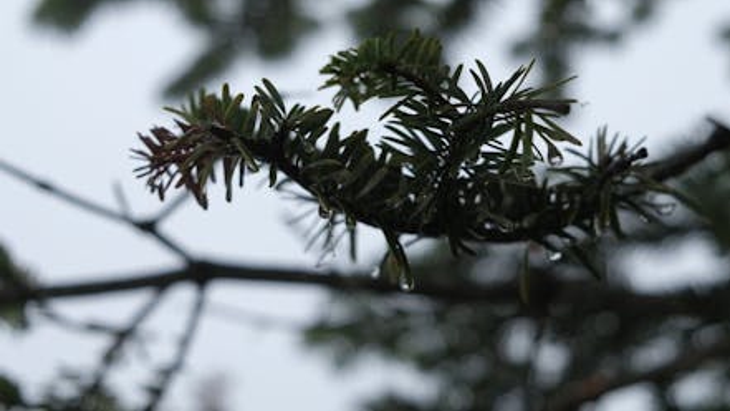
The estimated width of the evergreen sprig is 7.1 cm.
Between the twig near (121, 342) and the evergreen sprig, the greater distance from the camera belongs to the twig.
